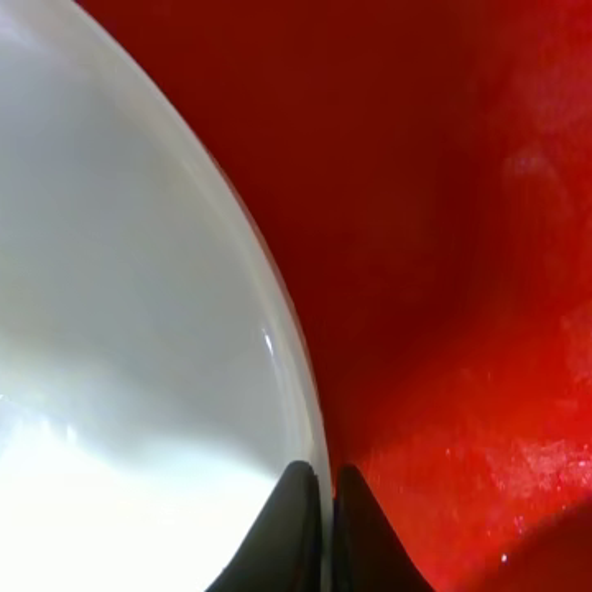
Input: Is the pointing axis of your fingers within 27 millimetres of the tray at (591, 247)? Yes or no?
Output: No
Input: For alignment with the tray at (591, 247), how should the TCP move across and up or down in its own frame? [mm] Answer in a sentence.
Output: To center the tray at (591, 247) on the tool axis, the gripper moves 42 millimetres right and 43 millimetres up.
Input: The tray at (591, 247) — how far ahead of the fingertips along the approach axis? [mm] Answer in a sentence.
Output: Measured along the approach axis, the fingertips are short of the tray at (591, 247) by 7 millimetres.
